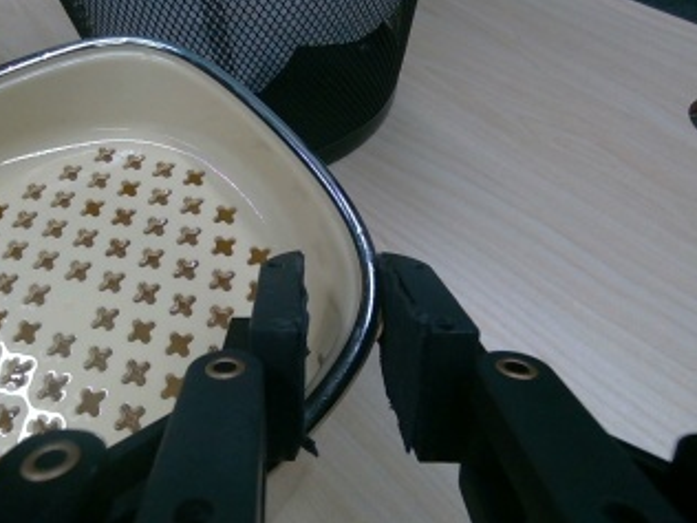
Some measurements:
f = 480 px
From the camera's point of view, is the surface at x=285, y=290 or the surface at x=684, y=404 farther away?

the surface at x=684, y=404

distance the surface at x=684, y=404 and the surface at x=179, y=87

around 0.252 m

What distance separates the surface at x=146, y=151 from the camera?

around 0.175 m

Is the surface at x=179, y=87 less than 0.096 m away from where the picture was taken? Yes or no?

no

